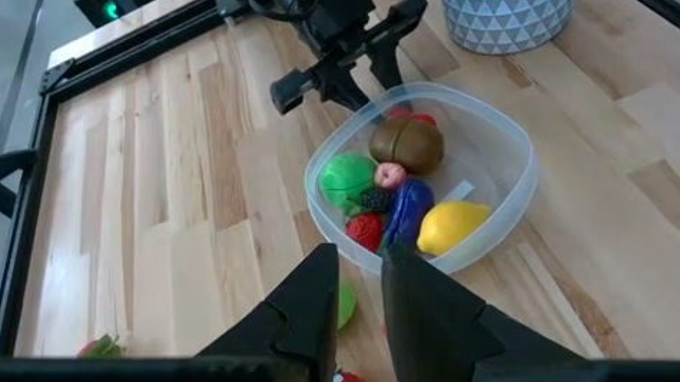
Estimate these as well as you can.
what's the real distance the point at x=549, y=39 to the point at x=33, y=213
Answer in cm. The distance is about 62.4 cm.
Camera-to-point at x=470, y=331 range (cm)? It's 6.7 cm away.
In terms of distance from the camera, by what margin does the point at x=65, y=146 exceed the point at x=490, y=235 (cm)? Roughly 28.7 cm farther from the camera.
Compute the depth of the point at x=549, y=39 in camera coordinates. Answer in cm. That's 47.1 cm.
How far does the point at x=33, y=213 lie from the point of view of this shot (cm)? I'd estimate 55.9 cm.
